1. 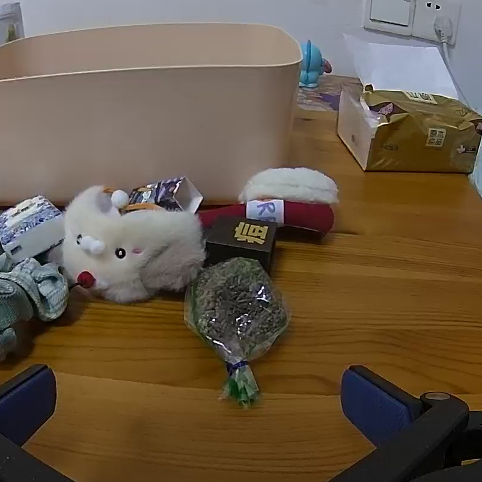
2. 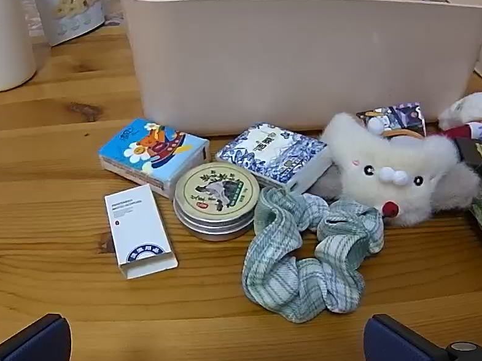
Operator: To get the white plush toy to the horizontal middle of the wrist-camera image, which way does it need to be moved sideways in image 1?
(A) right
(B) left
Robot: (A) right
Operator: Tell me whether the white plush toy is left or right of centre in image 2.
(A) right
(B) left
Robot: (A) right
